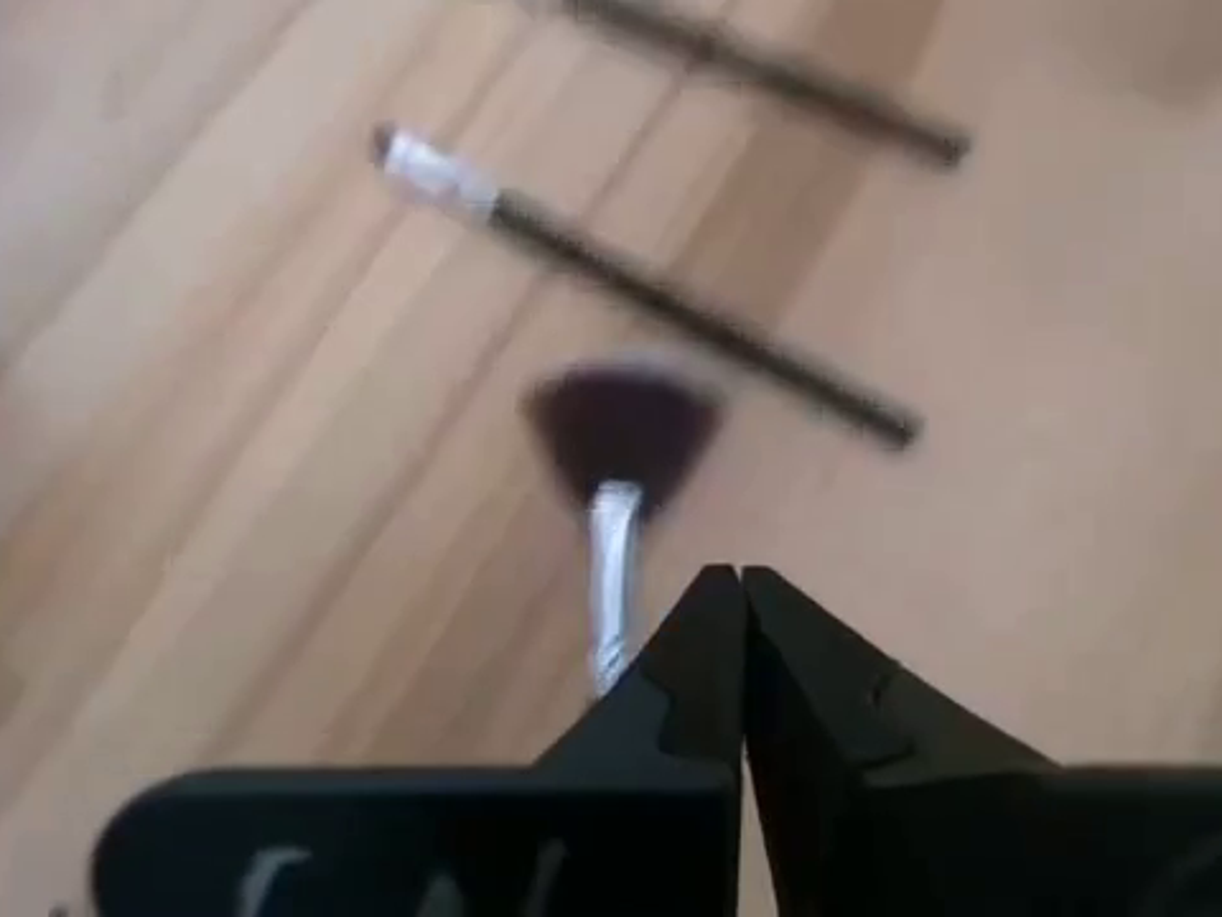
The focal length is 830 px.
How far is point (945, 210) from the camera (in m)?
0.184
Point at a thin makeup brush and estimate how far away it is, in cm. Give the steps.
Pixel: (441, 177)
Endpoints: (374, 140), (915, 436)
Apparent span = sqrt((915 - 374)^2 + (436 - 140)^2) = 617 px
True span ≈ 13.9 cm
Depth = focal length * true span / apparent span = 830 * 13.9 / 617 = 18.7 cm
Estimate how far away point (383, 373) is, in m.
0.174
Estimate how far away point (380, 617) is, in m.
0.159
